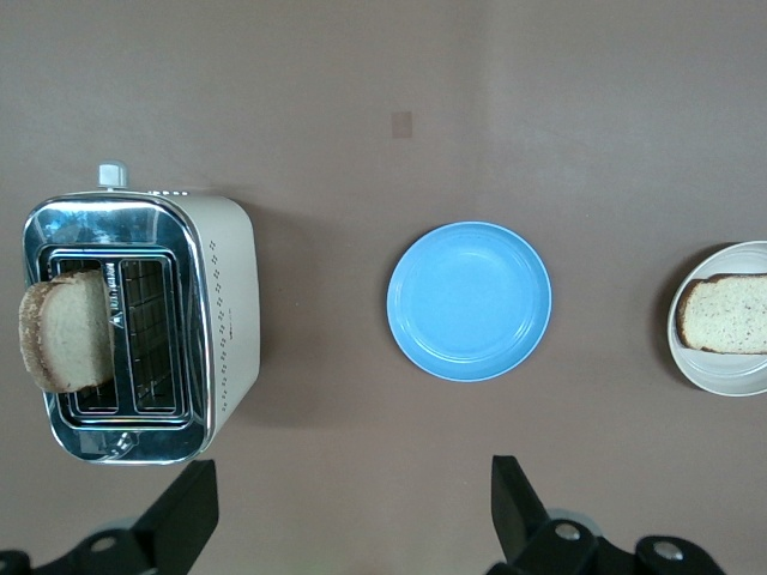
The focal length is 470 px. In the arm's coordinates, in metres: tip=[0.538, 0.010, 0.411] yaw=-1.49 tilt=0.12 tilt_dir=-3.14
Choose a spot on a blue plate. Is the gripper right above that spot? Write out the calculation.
Blue plate: pixel (470, 288)
Where the gripper would land: (382, 271)
Offset right in the image ≈ 0.108 m
Offset up in the image ≈ -0.022 m
Image right, in the arm's axes = (cos(yaw), sin(yaw)) = (cos(-1.49), sin(-1.49)) = (0.081, -0.997)
Image up, in the arm's axes = (-sin(yaw), cos(yaw)) = (0.997, 0.081)
Move = offset right * image right + offset up * image up = 0.108 * (0.081, -0.997) + (-0.022) * (0.997, 0.081) = (-0.013, -0.109) m
New position = tip + move = (0.538, 0.010) + (-0.013, -0.109) = (0.525, -0.099) m
Distance to move = sqrt((-0.013)^2 + (-0.109)^2) = 0.110 m
Lined up (within 0.02 m)? 0.110 >= 0.02, so no
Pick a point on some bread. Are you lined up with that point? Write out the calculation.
Bread: pixel (65, 330)
Where the gripper would land: (382, 271)
Offset right in the image ≈ -0.255 m
Offset up in the image ≈ -0.010 m
Image right, in the arm's axes = (cos(yaw), sin(yaw)) = (cos(-1.49), sin(-1.49)) = (0.081, -0.997)
Image up, in the arm's axes = (-sin(yaw), cos(yaw)) = (0.997, 0.081)
Move = offset right * image right + offset up * image up = -0.255 * (0.081, -0.997) + (-0.010) * (0.997, 0.081) = (-0.031, 0.253) m
New position = tip + move = (0.538, 0.010) + (-0.031, 0.253) = (0.507, 0.263) m
Distance to move = sqrt((-0.031)^2 + 0.253^2) = 0.255 m
Lined up (within 0.02 m)? 0.255 >= 0.02, so no
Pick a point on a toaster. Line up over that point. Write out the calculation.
Toaster: pixel (174, 252)
Where the gripper would land: (382, 271)
Offset right in the image ≈ -0.170 m
Offset up in the image ≈ 0.049 m
Image right, in the arm's axes = (cos(yaw), sin(yaw)) = (cos(-1.49), sin(-1.49)) = (0.081, -0.997)
Image up, in the arm's axes = (-sin(yaw), cos(yaw)) = (0.997, 0.081)
Move = offset right * image right + offset up * image up = -0.170 * (0.081, -0.997) + 0.049 * (0.997, 0.081) = (0.035, 0.173) m
New position = tip + move = (0.538, 0.010) + (0.035, 0.173) = (0.573, 0.183) m
Distance to move = sqrt(0.035^2 + 0.173^2) = 0.177 m
Lined up before moving (within 0.02 m)? 0.177 >= 0.02, so no
